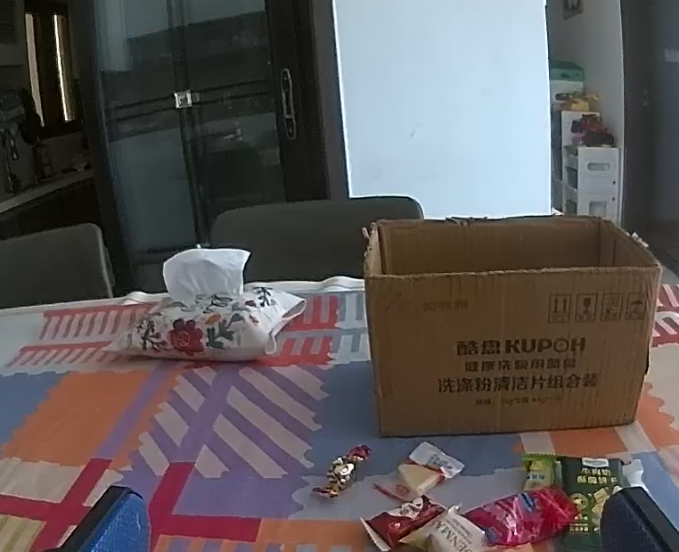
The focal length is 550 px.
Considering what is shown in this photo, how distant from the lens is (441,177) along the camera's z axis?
153.0 centimetres

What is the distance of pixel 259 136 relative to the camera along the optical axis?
163.6 centimetres

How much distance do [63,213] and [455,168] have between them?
2015mm

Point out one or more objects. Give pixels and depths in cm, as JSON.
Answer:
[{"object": "open cardboard box", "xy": [510, 327], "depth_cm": 39.3}, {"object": "floral tissue pouch", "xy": [207, 330], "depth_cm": 60.2}]

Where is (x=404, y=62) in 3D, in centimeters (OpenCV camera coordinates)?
(17.2, -59.2, 143.0)

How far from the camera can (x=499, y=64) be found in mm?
1408

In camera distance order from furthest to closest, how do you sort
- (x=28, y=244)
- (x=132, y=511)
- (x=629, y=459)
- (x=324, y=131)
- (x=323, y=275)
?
(x=324, y=131) > (x=28, y=244) > (x=323, y=275) > (x=629, y=459) > (x=132, y=511)

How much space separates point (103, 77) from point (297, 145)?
2.301 ft

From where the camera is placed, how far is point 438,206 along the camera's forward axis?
1.558 metres

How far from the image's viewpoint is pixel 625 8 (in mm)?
2883

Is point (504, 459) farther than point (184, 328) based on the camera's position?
No

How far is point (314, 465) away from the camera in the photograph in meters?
0.425

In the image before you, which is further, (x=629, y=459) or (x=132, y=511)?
(x=629, y=459)

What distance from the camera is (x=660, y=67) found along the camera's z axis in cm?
270.7

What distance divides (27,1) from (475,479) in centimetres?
368.9

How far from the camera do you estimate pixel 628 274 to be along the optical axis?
0.363 metres

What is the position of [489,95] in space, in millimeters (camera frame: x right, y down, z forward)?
(411, -512, 1441)

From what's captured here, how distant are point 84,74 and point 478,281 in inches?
66.11
